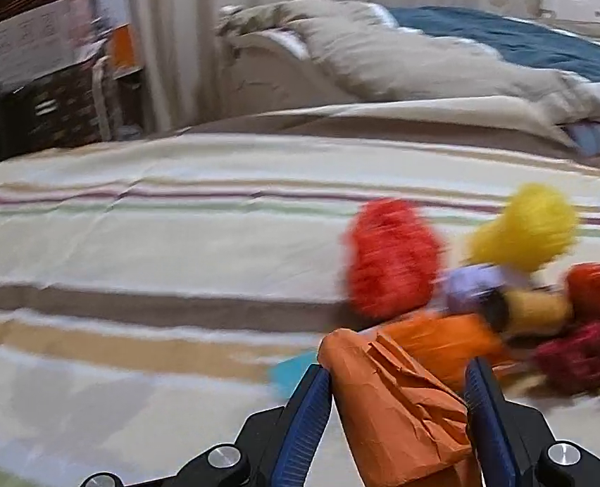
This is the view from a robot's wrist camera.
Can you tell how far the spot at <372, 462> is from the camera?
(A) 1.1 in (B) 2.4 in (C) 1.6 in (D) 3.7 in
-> (D)
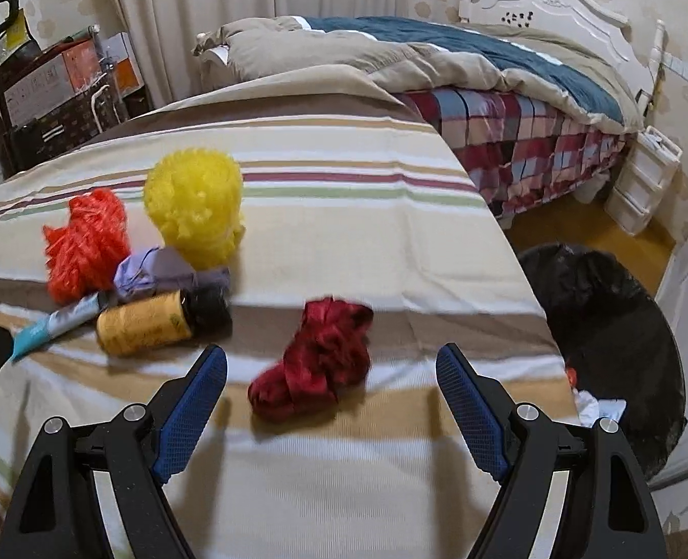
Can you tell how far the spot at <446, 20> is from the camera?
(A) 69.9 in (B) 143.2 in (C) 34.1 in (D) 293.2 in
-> (A)
